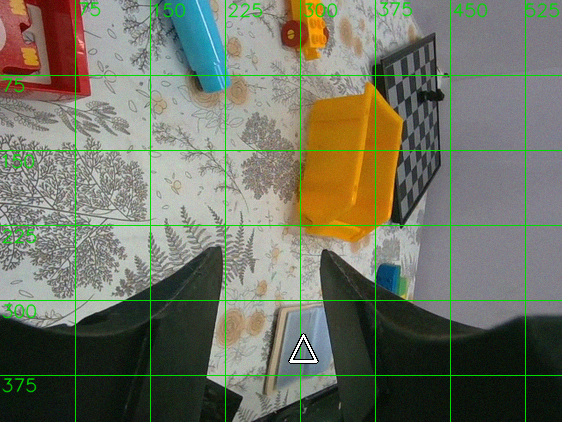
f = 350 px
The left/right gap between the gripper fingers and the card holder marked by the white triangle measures 4.0 cm to the right.
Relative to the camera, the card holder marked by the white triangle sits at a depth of 45.3 cm.
